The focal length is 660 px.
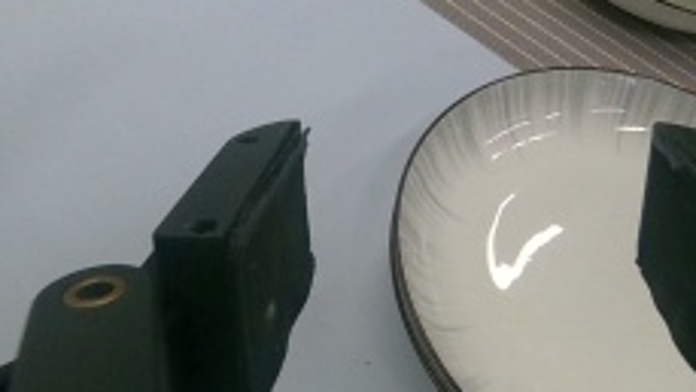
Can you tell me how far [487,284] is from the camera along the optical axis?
239 mm

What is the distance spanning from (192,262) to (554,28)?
319 mm

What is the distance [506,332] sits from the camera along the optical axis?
0.751ft

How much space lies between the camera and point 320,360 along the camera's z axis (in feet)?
0.767

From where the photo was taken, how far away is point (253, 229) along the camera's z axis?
83 millimetres

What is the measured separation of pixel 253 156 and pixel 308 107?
21.1 centimetres

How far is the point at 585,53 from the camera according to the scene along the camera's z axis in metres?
0.340

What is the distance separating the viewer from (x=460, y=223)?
0.821 feet

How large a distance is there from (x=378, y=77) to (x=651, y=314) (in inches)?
6.50

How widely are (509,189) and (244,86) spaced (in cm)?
13.1

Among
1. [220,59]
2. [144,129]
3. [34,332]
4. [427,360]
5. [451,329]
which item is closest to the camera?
[34,332]

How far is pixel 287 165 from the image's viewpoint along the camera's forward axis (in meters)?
0.098

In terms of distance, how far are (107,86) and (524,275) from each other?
19.9 centimetres

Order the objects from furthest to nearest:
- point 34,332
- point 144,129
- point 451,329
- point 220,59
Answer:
point 220,59
point 144,129
point 451,329
point 34,332

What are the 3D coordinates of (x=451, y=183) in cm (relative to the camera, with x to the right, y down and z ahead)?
(4.1, -0.5, 25.3)

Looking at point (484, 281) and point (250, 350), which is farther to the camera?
point (484, 281)

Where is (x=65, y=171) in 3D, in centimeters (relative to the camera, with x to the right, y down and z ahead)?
(-11.0, -1.0, 27.7)

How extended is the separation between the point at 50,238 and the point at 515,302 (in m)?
0.173

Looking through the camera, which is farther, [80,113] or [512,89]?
[80,113]

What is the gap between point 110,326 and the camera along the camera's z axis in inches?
2.83

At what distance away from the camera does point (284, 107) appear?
0.305 m

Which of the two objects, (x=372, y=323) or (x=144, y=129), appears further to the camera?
(x=144, y=129)

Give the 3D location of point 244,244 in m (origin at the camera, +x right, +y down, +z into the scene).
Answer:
(-0.012, 0.006, 0.080)
